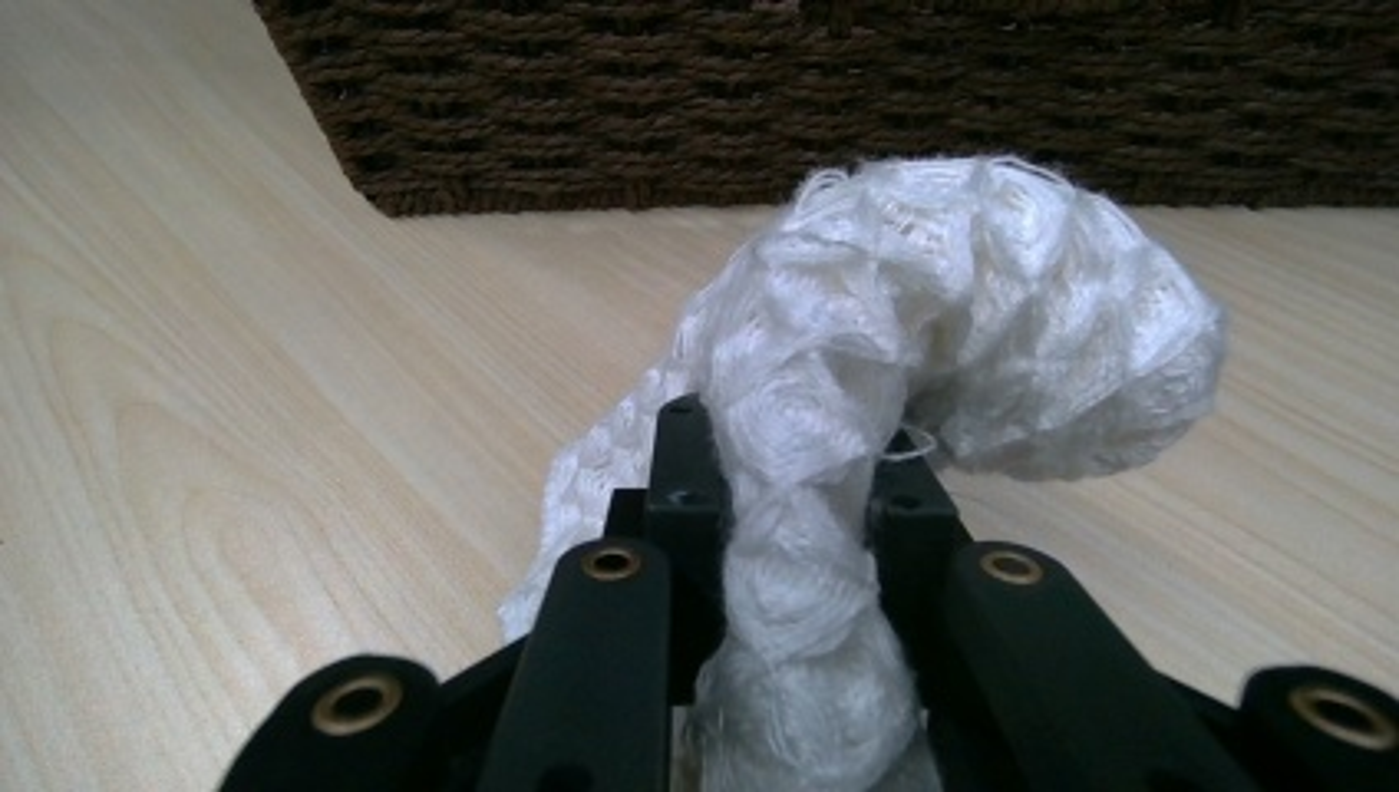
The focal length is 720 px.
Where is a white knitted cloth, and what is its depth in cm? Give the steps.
Location: (948, 301)
Endpoints: (700, 686), (1062, 182)
Span in pixels = sqrt((1062 - 700)^2 + (686 - 182)^2) = 621 px
Actual span ≈ 7.3 cm
Depth = focal length * actual span / span in pixels = 720 * 7.3 / 621 = 8.5 cm
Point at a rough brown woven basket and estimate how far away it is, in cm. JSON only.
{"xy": [496, 107], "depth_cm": 19.0}
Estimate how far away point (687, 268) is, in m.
0.208
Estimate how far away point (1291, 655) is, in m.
0.145
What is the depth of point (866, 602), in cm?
7.5
